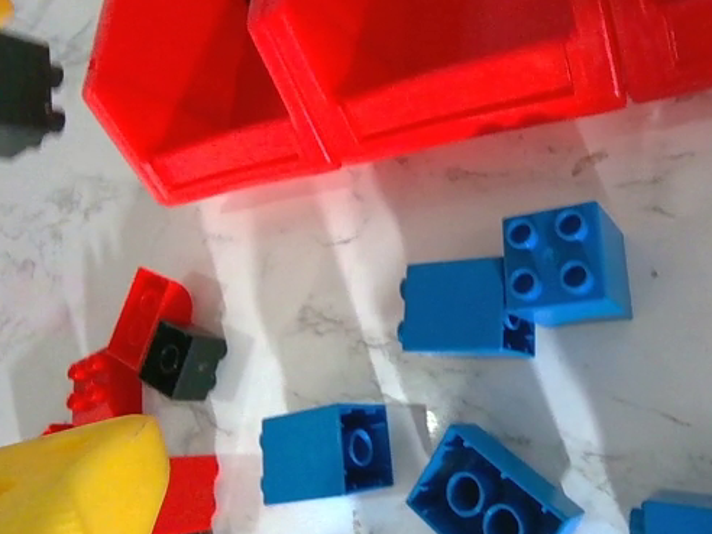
1. To wedge a folded napkin into the gap between the red lego at (187, 511) and the larger blue brick at (566, 275), which side of the larger blue brick at (566, 275) should it go against, from the camera's view: left or right?
left
2. Suppose a sheet of paper hides the photo's left half. Would most of the red lego at (187, 511) be hidden?
yes
